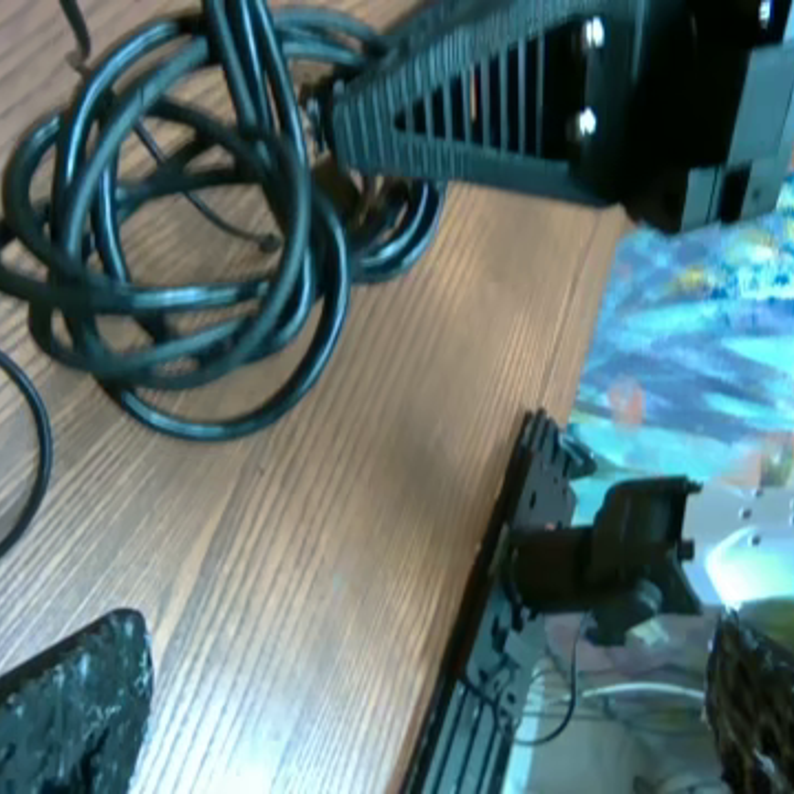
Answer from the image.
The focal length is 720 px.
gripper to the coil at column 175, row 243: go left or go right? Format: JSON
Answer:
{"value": "left"}
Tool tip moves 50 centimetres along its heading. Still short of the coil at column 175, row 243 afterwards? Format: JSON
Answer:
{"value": false}
